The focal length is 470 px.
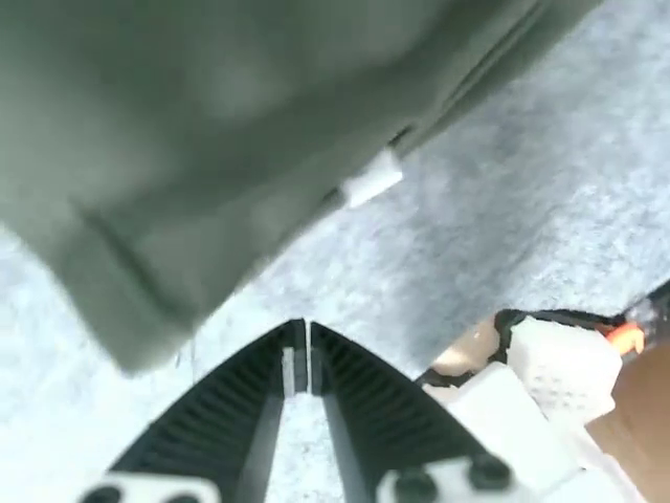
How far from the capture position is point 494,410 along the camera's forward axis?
0.596 feet

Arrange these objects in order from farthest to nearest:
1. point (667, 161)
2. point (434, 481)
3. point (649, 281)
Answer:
point (649, 281) → point (667, 161) → point (434, 481)

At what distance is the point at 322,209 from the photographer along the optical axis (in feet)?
0.514

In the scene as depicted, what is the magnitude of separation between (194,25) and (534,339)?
18.1 cm

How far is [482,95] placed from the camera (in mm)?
147

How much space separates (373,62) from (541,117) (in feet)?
0.206

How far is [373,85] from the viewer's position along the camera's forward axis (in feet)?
0.449

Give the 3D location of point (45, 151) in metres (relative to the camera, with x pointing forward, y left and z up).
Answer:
(0.125, 0.076, 0.027)

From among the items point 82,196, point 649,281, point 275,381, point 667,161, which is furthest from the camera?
point 649,281

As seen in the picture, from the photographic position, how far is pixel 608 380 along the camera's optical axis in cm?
22.5

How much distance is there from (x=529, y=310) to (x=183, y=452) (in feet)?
0.557

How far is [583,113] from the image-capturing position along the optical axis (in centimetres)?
16.0

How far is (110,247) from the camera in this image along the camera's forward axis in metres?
0.142

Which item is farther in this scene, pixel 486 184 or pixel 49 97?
pixel 486 184

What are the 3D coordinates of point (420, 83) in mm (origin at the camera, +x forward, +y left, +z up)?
(139, -25, 50)

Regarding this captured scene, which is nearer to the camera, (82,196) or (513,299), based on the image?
(82,196)

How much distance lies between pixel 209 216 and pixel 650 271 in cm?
19.6

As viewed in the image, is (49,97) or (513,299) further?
(513,299)

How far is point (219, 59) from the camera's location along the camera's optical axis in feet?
0.406

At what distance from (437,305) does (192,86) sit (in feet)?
0.410

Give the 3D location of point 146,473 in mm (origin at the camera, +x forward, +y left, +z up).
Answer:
(79, 31, -37)

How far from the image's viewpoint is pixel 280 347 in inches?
4.71

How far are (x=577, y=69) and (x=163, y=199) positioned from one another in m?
0.134
